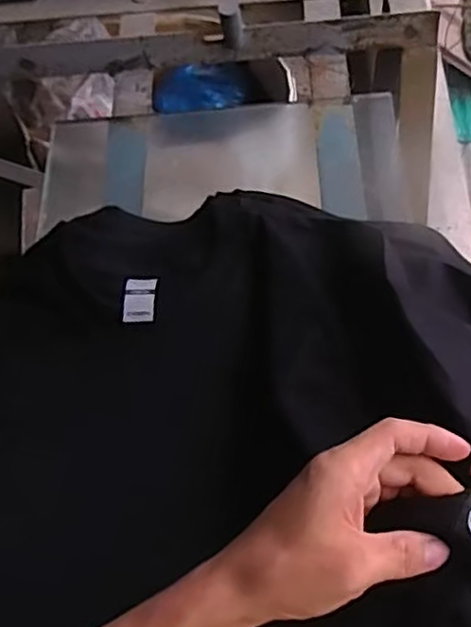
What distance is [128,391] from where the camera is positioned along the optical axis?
0.58m

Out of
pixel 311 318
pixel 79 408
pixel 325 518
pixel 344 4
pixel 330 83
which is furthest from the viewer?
pixel 344 4

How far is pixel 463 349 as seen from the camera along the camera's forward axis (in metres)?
0.44

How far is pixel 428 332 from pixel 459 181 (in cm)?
115.6

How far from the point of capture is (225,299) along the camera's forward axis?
57.4 cm

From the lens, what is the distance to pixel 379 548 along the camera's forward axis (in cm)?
31.6

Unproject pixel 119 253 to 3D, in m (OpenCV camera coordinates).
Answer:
(-0.101, -0.053, 0.615)

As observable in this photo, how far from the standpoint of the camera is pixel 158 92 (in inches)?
78.29

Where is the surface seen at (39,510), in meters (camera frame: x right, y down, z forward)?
(-0.157, 0.163, 0.562)

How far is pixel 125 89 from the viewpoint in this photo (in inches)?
34.85

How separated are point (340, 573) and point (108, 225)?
0.43m

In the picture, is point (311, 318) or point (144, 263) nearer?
point (311, 318)

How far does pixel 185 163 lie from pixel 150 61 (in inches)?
24.17

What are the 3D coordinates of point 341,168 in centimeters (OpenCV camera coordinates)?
(12.9, -17.2, 77.0)

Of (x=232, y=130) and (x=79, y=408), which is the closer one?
(x=79, y=408)

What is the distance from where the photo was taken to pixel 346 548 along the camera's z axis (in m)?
0.31

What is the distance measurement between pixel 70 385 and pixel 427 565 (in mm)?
366

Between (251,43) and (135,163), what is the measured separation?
22.1 cm

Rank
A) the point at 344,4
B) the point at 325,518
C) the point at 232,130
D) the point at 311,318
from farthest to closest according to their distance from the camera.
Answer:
the point at 232,130
the point at 344,4
the point at 311,318
the point at 325,518

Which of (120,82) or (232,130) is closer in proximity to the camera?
(120,82)

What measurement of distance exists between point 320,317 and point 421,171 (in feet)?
1.64

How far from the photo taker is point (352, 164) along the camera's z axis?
776mm

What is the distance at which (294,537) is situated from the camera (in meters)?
0.32
